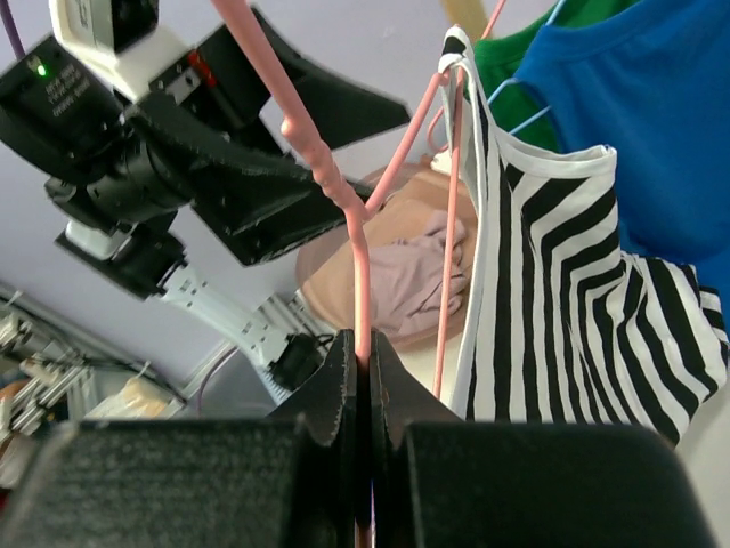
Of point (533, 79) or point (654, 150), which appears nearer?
point (533, 79)

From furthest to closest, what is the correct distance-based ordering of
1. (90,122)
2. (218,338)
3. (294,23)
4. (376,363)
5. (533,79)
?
1. (218,338)
2. (294,23)
3. (533,79)
4. (90,122)
5. (376,363)

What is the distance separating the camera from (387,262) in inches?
32.48

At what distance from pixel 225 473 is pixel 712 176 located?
60.3 centimetres

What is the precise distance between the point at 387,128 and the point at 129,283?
0.421 metres

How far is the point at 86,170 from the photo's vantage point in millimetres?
276

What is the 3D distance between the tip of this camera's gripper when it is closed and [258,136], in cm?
18.9

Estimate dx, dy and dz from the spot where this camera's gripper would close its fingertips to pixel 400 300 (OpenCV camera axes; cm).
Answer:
(5.6, 1.8, 62.1)

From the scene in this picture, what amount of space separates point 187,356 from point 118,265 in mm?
468

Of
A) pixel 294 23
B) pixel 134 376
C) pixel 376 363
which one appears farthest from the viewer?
pixel 134 376

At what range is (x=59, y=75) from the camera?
0.246 metres

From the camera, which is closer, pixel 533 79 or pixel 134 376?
pixel 533 79

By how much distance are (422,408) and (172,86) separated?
23.2 centimetres

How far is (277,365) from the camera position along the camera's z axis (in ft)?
2.242

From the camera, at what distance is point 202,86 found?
254 mm

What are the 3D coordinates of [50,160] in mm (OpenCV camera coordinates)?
(-186, -69, 258)

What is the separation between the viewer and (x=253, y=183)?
22.7 centimetres

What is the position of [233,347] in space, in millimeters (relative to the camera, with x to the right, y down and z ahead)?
(-297, 150, 973)

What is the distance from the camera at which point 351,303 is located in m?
0.824

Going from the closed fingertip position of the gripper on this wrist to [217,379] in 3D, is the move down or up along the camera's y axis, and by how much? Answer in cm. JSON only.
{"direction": "down", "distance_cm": 19.5}

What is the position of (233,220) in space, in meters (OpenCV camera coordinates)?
(-0.072, -0.030, 0.234)

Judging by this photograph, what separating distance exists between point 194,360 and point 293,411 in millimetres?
980

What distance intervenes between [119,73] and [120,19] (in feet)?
0.080

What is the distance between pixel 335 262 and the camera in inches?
36.66

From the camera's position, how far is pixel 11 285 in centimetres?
72.5

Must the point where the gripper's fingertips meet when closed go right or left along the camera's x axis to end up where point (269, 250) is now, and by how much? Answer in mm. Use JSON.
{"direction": "left", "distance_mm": 54}

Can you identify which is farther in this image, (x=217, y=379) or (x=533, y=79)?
(x=217, y=379)
